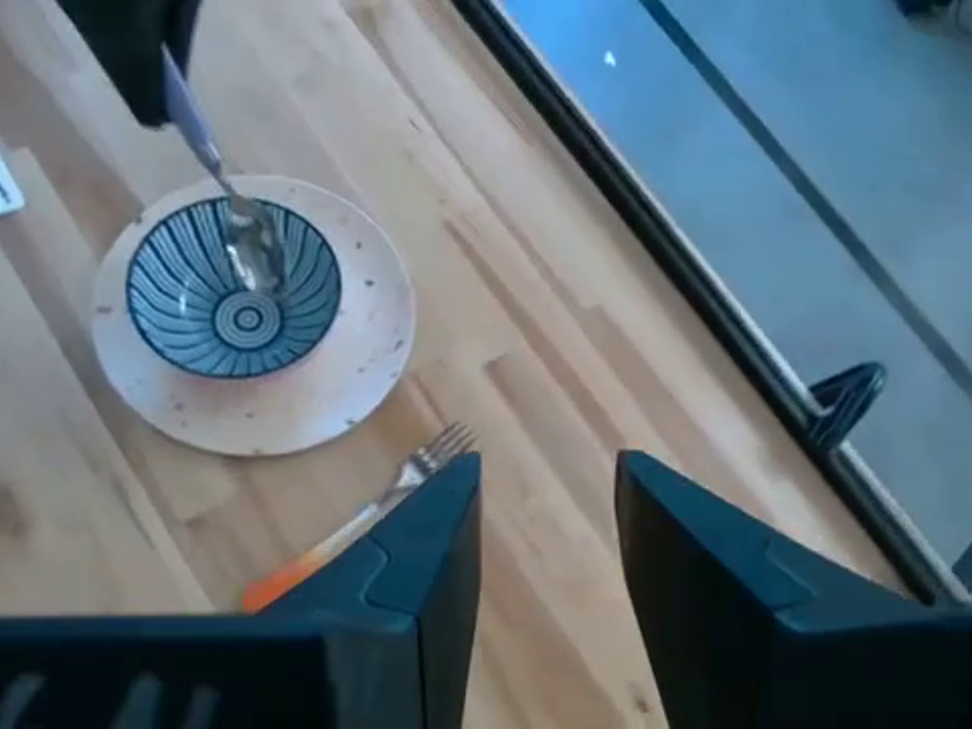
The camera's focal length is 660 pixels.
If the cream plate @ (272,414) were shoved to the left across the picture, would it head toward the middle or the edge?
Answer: the edge
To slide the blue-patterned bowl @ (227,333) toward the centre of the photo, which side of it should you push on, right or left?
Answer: left
